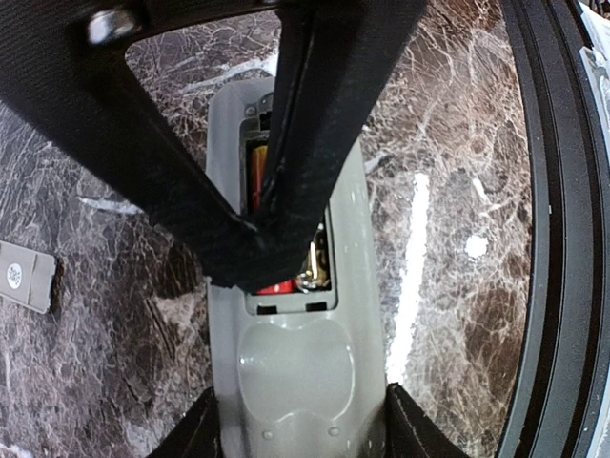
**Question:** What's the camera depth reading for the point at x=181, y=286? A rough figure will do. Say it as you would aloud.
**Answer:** Ten centimetres.

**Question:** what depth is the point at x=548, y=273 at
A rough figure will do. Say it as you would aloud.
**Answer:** Ten centimetres.

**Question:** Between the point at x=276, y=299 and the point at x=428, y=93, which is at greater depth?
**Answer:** The point at x=428, y=93.

